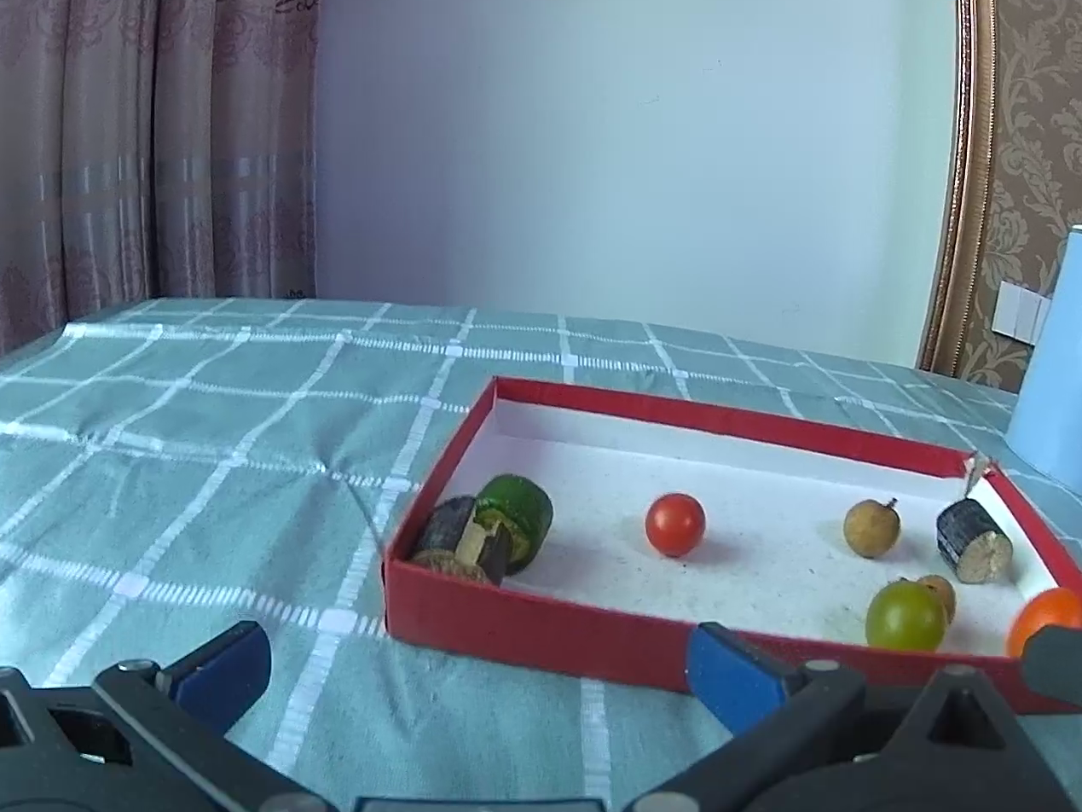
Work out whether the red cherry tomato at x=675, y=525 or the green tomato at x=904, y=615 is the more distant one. The red cherry tomato
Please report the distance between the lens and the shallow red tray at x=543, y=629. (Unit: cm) 19.2 centimeters
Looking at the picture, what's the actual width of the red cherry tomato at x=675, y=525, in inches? 1.1 inches
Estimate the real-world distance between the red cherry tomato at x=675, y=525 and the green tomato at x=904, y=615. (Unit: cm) 10.2 centimeters
